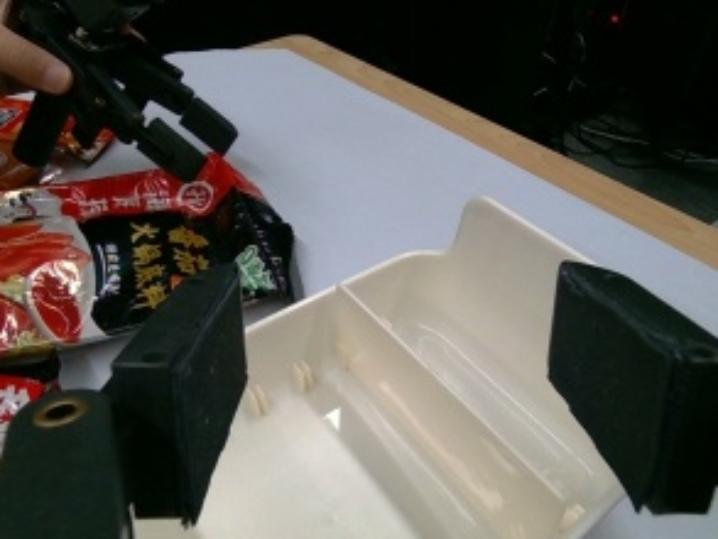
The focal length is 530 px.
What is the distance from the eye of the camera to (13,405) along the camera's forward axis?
24.9cm

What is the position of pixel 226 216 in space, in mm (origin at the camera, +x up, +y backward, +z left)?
(34, -343, 86)

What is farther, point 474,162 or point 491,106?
point 491,106

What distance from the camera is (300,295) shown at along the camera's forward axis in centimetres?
31.7

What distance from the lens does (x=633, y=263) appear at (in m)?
0.351

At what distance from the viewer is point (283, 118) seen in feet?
1.613

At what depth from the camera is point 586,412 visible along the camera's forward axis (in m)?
0.087

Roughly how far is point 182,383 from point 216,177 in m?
0.316

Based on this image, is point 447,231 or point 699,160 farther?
point 699,160

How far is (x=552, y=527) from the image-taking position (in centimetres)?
17.7

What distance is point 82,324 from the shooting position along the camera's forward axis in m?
0.271

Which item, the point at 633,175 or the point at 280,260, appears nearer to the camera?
the point at 280,260

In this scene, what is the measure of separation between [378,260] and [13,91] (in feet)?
0.838

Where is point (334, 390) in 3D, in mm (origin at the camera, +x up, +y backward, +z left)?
(-60, -266, 12)

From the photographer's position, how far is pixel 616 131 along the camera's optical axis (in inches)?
74.03

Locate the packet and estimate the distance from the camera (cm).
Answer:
[140,194], 35.1 cm

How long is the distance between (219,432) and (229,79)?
1.756 feet

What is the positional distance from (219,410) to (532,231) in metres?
0.172
